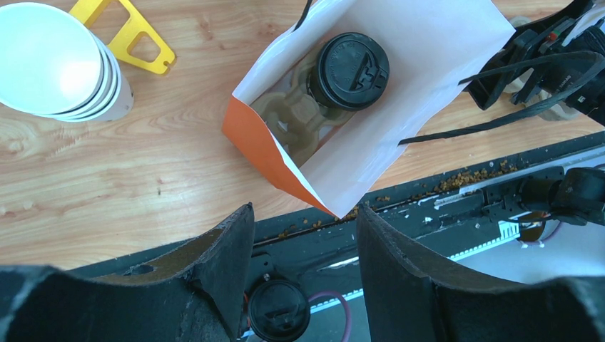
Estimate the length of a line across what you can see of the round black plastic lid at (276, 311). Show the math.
Real size ≈ 8.8 cm
Opposite edges: (248, 311), (309, 311)
Size in the image = 309 − 248 = 61 px
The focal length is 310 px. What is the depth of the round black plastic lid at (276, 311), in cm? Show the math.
Depth = focal length × real size / size in the image = 310 × 8.8 / 61 = 44.7 cm
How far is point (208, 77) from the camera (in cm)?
43.4
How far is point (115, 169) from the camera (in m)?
0.408
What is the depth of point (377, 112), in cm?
36.5
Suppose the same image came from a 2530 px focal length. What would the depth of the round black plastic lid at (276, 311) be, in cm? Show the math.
Depth = focal length × real size / size in the image = 2530 × 8.8 / 61 = 365.0 cm
